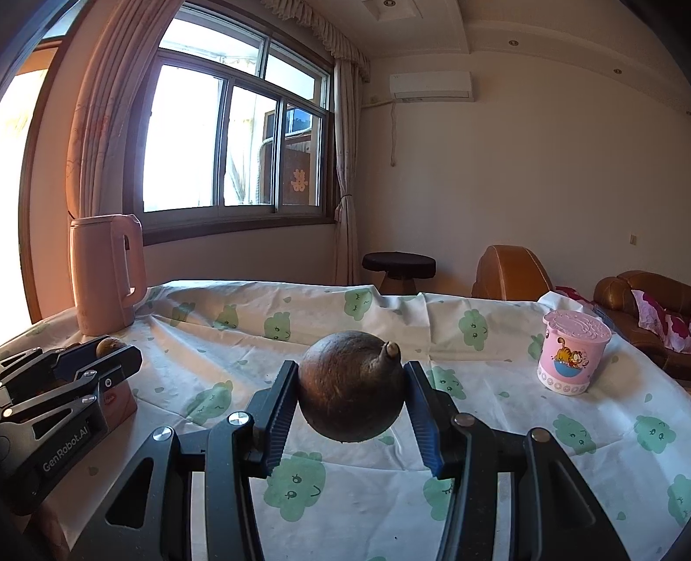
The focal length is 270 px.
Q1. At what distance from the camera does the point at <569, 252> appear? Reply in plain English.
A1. The depth of the point at <569, 252> is 173 centimeters.

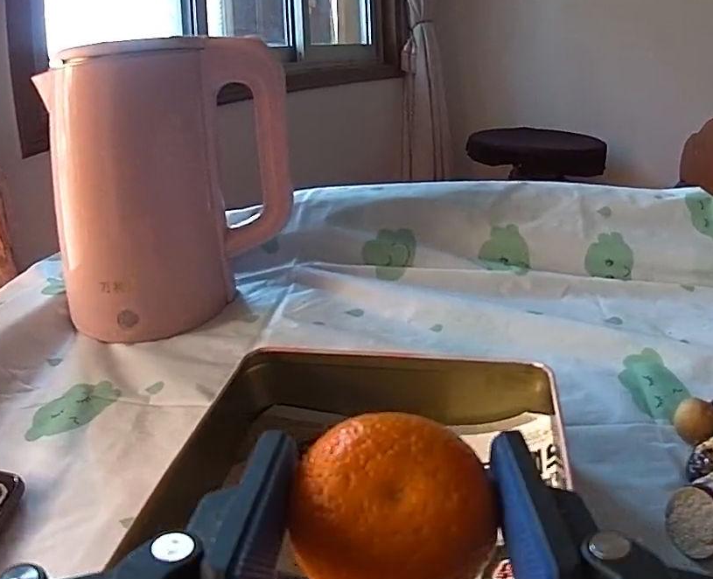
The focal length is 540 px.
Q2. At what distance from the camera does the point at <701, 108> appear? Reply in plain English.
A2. The depth of the point at <701, 108> is 199 centimeters.

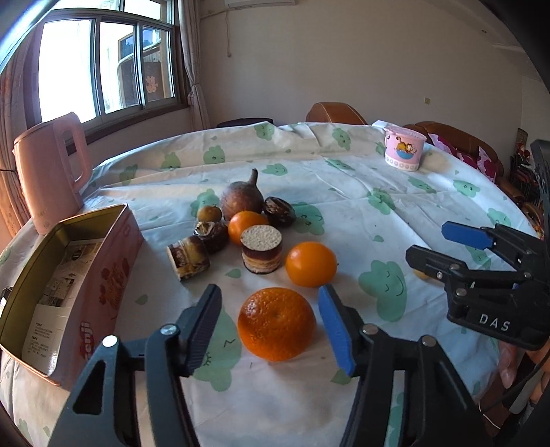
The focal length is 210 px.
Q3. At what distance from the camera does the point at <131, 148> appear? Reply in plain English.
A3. The depth of the point at <131, 148> is 121 centimeters.

